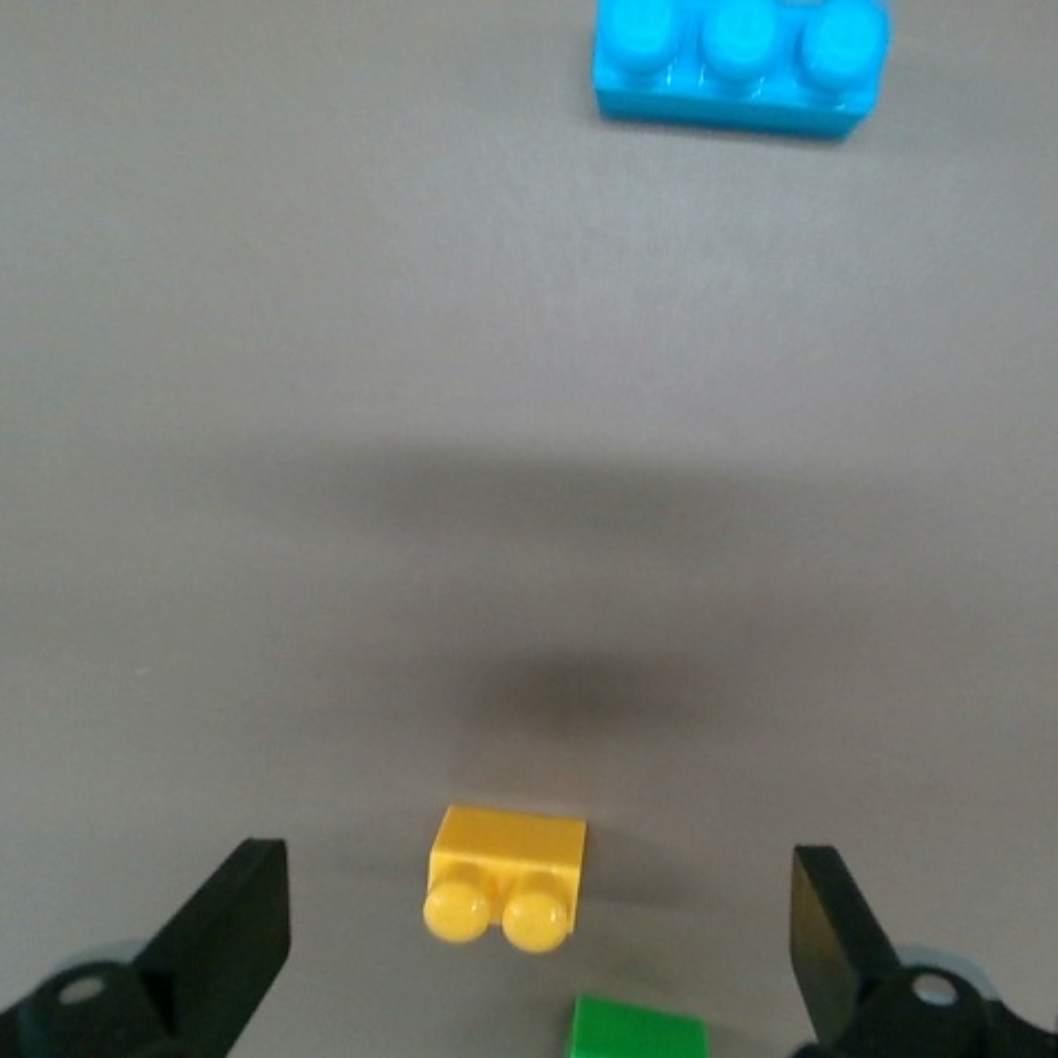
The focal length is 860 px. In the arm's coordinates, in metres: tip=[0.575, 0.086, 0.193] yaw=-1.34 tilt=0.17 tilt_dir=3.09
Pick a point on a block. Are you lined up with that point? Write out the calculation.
Block: pixel (790, 67)
Where the gripper would land: (594, 571)
Gap right in the picture ≈ 0.068 m
Gap up in the picture ≈ 0.179 m
Picture right, in the arm's axes = (cos(yaw), sin(yaw)) = (cos(-1.34), sin(-1.34)) = (0.229, -0.973)
Picture up, in the arm's axes = (-sin(yaw), cos(yaw)) = (0.973, 0.229)
Move = gap right × picture right + gap up × picture up = 0.068 × (0.229, -0.973) + 0.179 × (0.973, 0.229) = (0.190, -0.025) m
Target = tip + move = (0.575, 0.086) + (0.190, -0.025) = (0.765, 0.061) m
Length of the move = √(0.190² + (-0.025)²) = 0.192 m
Lined up (within 0.02 m)? 0.192 ≥ 0.02, so no
